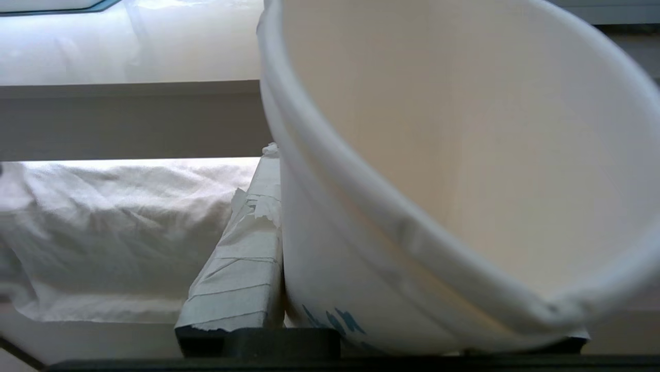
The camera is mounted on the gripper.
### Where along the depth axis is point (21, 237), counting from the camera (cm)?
66.9cm

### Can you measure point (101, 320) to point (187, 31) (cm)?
59.7cm

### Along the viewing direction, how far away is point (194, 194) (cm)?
65.6cm

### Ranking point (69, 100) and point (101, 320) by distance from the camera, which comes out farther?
Point (101, 320)

